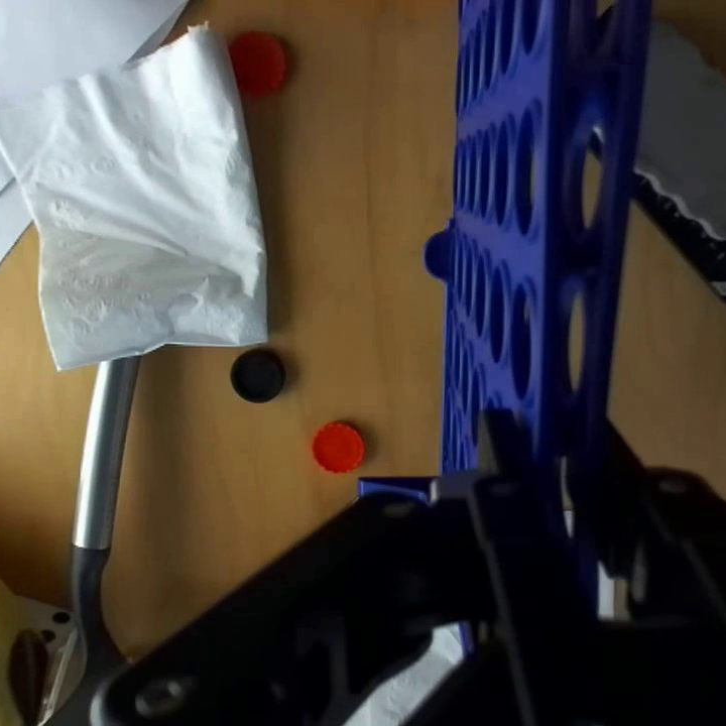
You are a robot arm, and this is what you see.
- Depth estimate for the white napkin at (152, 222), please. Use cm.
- I'd say 40.2cm.
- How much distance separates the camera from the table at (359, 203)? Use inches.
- 15.8in.
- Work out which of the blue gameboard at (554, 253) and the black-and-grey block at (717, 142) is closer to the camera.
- The blue gameboard is nearer.
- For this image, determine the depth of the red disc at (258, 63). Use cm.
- The red disc at (258, 63) sits about 38.5cm away.
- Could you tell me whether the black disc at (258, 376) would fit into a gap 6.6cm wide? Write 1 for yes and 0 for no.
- 1
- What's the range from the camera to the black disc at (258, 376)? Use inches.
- I'd say 16.5in.
